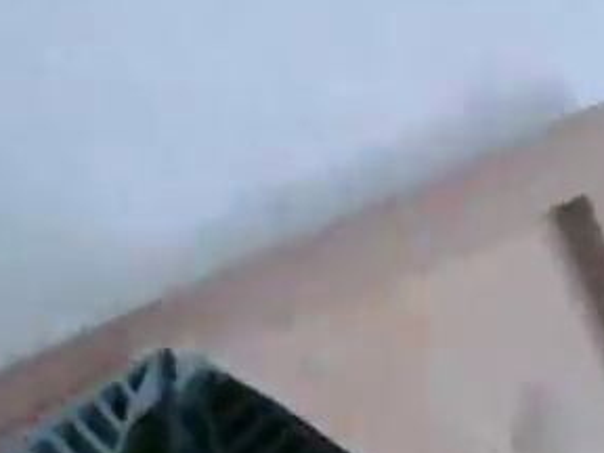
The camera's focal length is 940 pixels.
From where the picture was taken, the surface at (449,34) is about 5.4 in away.
From where the picture was taken, the surface at (204,145) is about 5.2 in away.
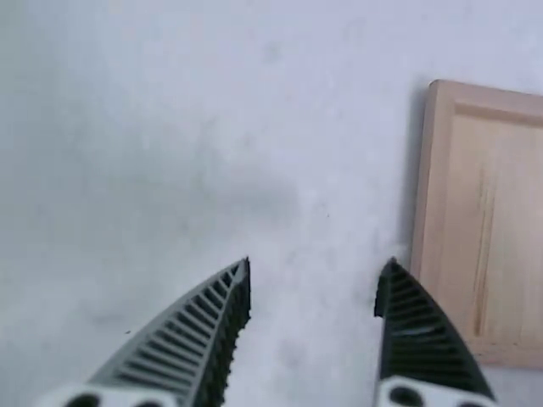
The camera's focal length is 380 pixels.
From where the picture was taken, the surface at (219,304) is about 4.1 in away.
From where the picture was taken, the surface at (510,35) is about 6.5 in away.
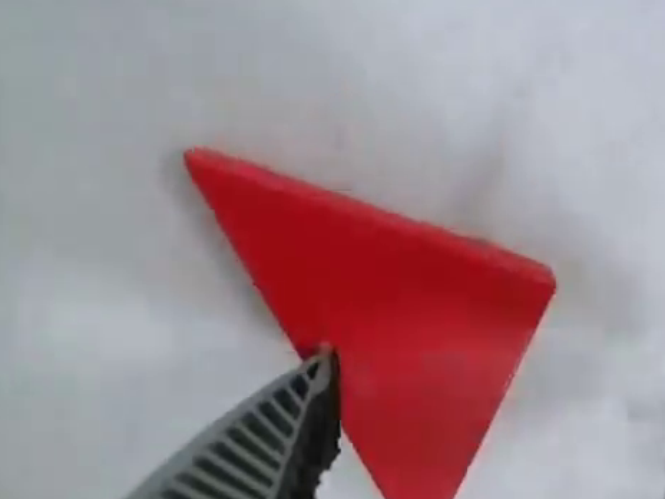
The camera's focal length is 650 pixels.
From where the picture was taken, the surface at (221,212) is about 4.7 in away.
From where the picture was taken, the surface at (19,443) is about 5.8 in away.
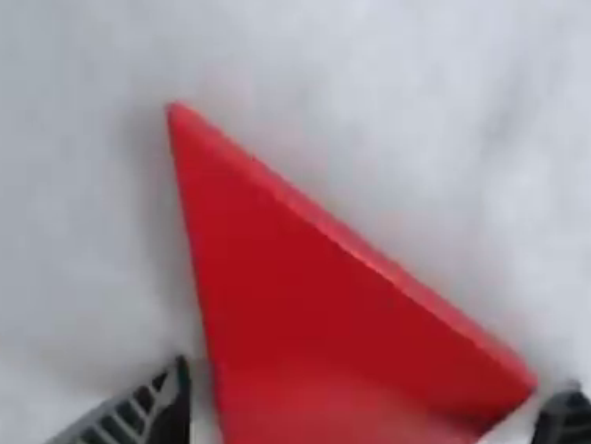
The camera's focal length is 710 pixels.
From where the picture was taken, the surface at (187,272) is about 4.2 in away.
From where the picture was taken, the surface at (444,402) is about 4.5 in away.
